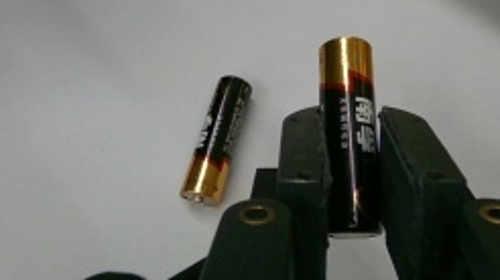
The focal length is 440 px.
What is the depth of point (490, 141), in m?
0.161
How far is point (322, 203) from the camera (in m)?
0.072
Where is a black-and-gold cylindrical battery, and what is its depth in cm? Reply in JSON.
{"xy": [210, 167], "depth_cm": 15.3}
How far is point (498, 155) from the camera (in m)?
0.158
